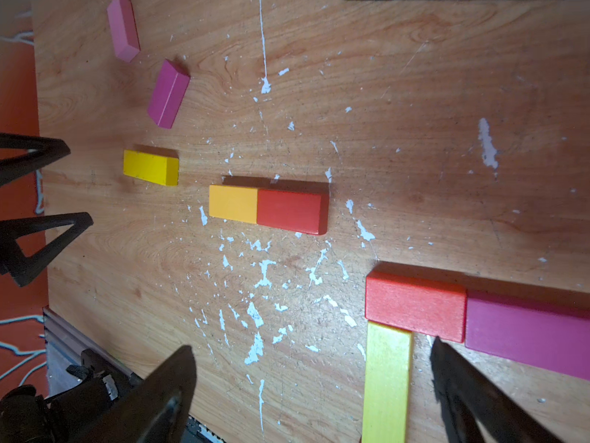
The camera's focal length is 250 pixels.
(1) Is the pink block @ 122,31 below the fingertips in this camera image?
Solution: no
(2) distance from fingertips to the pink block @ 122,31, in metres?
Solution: 0.403 m
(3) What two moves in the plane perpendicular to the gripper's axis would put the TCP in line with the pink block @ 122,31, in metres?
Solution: left 0.234 m, up 0.141 m
